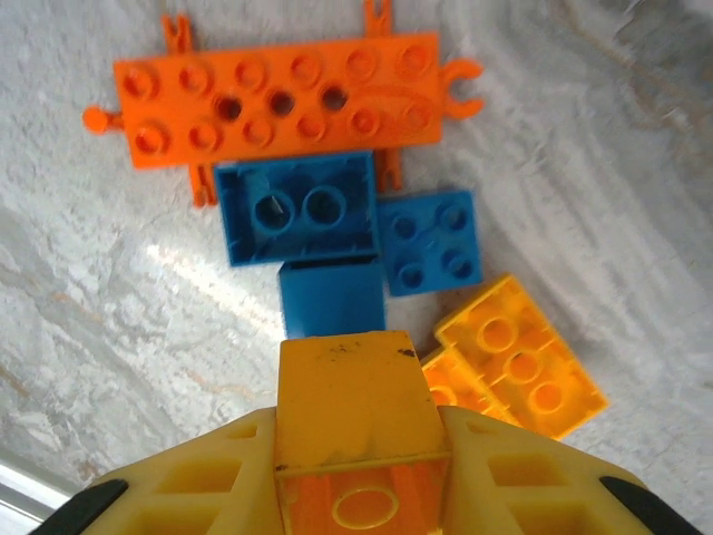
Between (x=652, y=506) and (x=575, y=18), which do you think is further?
(x=575, y=18)

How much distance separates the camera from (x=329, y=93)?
0.437 ft

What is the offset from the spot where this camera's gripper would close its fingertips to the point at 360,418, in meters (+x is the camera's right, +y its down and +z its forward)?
(-0.001, -0.006, -0.010)

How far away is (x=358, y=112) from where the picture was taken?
0.422ft

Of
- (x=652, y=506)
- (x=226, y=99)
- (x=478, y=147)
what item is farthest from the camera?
(x=478, y=147)

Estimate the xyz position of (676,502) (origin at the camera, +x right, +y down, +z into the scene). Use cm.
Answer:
(14.3, 10.5, 19.3)

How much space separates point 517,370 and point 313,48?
0.124 meters

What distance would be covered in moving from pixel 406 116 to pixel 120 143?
0.322ft

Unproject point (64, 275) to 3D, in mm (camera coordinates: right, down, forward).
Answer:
(-109, 3, 160)

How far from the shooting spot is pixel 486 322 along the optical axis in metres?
0.147

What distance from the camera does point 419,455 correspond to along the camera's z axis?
0.077 m

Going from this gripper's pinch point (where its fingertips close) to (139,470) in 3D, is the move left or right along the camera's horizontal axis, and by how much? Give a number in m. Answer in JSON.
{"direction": "left", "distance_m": 0.035}

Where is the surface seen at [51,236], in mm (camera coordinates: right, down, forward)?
(-111, -11, 156)

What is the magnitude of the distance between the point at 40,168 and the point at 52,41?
0.042 meters

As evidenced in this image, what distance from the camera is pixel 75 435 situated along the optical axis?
17.8 cm

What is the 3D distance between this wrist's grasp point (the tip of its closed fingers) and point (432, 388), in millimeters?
64

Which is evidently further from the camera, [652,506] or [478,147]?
[478,147]

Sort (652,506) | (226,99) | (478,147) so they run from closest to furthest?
1. (652,506)
2. (226,99)
3. (478,147)

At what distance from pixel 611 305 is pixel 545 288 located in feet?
0.092

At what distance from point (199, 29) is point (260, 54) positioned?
32mm

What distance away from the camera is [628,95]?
149 mm

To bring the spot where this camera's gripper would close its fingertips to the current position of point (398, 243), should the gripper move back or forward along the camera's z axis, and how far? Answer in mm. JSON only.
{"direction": "forward", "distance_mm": 46}

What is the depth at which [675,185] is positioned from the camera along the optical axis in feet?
0.516

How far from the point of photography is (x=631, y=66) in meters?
0.147

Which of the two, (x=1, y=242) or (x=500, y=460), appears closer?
(x=500, y=460)

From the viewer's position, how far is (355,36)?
0.142 metres

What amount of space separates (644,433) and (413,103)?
0.554ft
